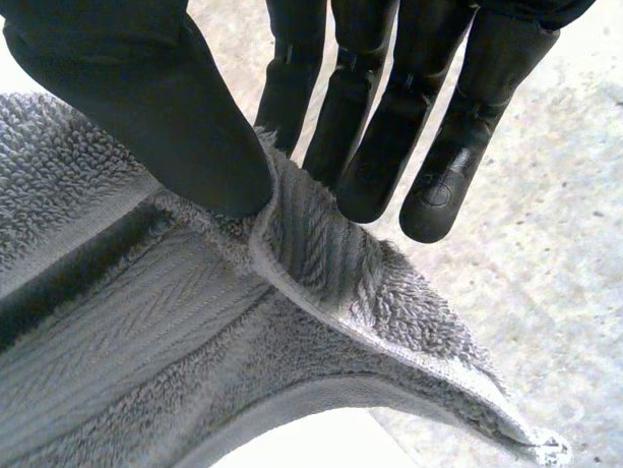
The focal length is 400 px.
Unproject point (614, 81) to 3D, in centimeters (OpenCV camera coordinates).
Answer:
(39.9, -20.0, 52.8)

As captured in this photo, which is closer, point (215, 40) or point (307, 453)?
point (307, 453)

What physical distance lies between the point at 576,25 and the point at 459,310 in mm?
421

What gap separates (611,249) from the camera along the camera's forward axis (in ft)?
1.776

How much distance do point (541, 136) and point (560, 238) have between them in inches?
5.66

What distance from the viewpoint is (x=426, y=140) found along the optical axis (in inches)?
23.69

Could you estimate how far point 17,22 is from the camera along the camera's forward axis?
6.2cm

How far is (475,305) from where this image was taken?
0.595 meters

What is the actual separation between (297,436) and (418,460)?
256mm

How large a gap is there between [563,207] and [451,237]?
15.3cm

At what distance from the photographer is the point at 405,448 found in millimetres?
636

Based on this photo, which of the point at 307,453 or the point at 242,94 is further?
the point at 242,94

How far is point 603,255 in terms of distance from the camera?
0.544m

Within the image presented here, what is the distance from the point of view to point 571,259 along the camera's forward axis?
556mm

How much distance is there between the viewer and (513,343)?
1.914 ft

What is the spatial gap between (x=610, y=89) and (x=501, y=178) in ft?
0.566

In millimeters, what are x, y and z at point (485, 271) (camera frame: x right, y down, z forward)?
(254, 54, 589)

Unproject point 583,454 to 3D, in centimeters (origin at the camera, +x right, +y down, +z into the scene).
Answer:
(38.3, 31.0, 56.7)

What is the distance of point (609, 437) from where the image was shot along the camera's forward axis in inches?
21.92

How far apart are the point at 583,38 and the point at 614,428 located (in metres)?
0.532
